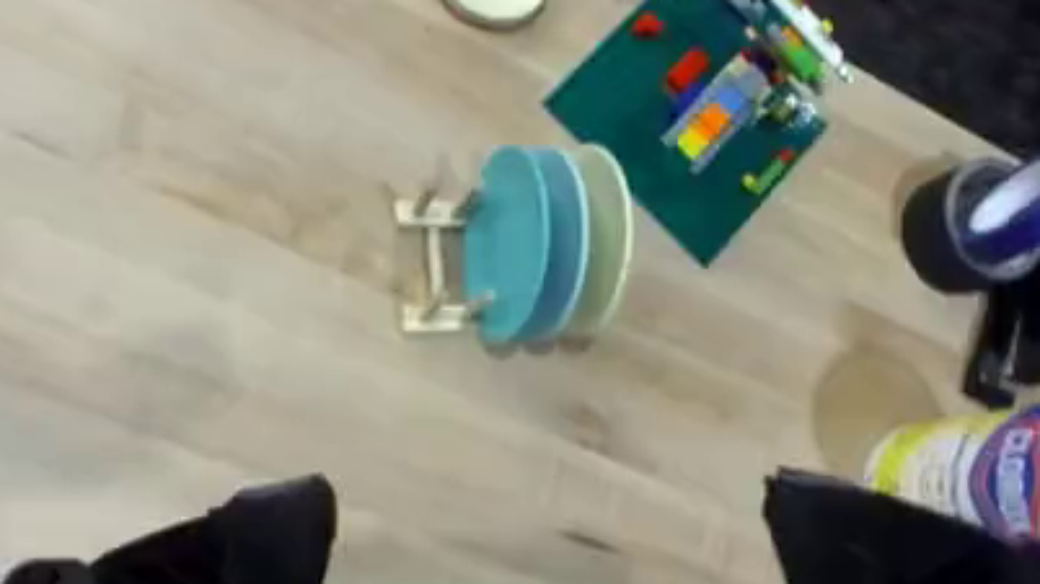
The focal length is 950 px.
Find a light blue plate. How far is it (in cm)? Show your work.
Position in the image: (508, 233)
Endpoints: (507, 148), (507, 342)
Apparent span = 342 - 148 = 194 px
Actual span ≈ 10.8 cm
Distance from the camera = focal length * actual span / apparent span = 950 * 10.8 / 194 = 52.9 cm
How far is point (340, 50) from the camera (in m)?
0.602
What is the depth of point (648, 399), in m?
0.643
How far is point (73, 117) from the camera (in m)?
0.548
